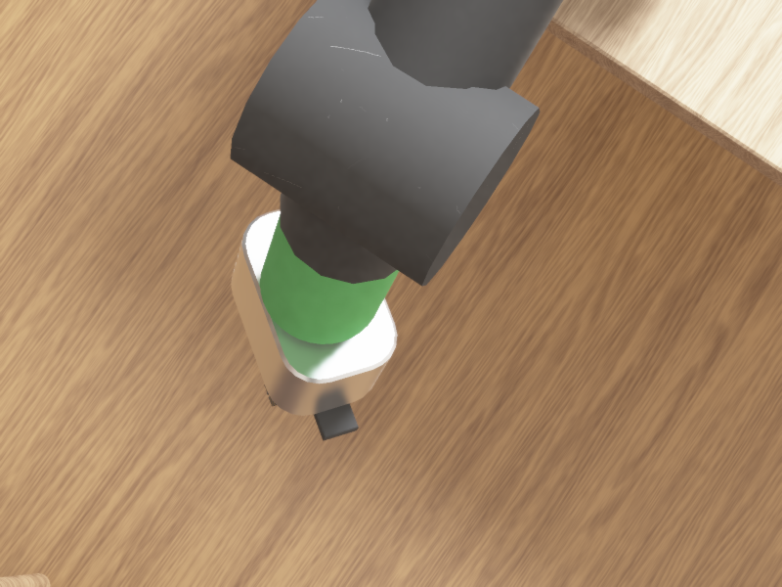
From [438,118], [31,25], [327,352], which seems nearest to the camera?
[438,118]

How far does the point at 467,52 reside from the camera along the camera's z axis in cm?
52.7

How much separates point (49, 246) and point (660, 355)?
0.745 meters

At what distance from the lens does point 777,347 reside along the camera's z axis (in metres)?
1.873

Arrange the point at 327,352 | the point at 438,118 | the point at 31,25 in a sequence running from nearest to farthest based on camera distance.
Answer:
1. the point at 438,118
2. the point at 327,352
3. the point at 31,25

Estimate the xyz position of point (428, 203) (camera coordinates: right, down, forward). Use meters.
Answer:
(0.013, -0.030, 0.524)

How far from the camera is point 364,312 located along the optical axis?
65.8cm

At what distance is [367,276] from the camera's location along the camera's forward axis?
0.609 m

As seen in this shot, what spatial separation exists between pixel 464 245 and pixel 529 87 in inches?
8.35

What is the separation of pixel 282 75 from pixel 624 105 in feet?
4.717

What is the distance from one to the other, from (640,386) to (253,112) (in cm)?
138.8

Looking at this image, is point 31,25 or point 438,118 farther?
point 31,25

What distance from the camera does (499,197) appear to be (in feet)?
6.236

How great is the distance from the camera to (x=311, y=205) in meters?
0.551

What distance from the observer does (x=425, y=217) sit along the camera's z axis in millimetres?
525

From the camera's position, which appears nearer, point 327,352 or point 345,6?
point 345,6

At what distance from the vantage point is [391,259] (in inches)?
21.59

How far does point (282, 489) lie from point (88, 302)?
1.063ft

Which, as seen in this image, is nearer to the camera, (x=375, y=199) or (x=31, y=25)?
(x=375, y=199)

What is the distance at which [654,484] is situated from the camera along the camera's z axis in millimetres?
1848

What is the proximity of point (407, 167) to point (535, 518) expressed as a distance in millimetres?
1364

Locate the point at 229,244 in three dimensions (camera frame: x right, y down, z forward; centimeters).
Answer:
(-19.5, -6.0, 189.1)

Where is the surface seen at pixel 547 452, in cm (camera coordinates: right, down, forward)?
(18.6, 18.8, 185.3)
